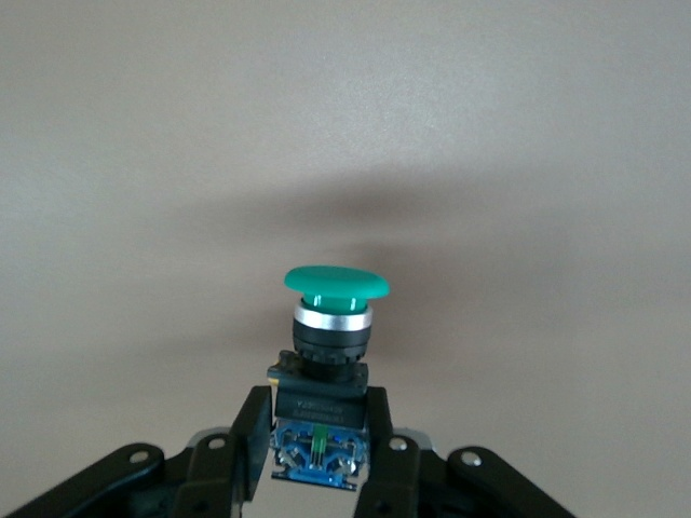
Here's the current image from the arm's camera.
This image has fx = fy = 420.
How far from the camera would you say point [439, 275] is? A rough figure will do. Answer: 27 cm
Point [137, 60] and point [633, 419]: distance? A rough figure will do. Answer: 40 cm
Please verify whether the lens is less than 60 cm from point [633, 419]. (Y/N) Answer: Y
